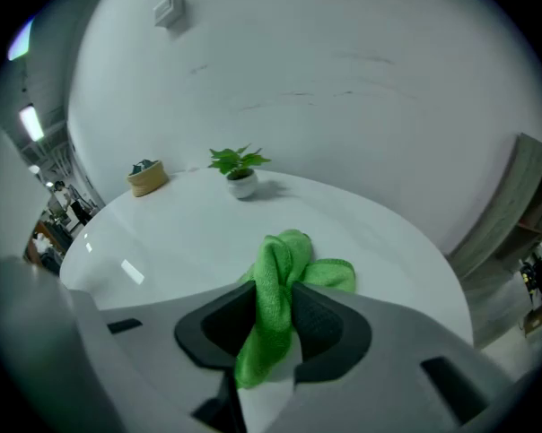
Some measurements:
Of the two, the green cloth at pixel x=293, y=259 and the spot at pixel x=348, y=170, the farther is the spot at pixel x=348, y=170.
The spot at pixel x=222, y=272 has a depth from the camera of 15.0 centimeters.
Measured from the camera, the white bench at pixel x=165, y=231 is 21.9 centimeters away.
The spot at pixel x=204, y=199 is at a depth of 28.5 centimeters.
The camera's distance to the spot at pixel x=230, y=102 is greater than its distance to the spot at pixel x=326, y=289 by 19.9 centimeters.
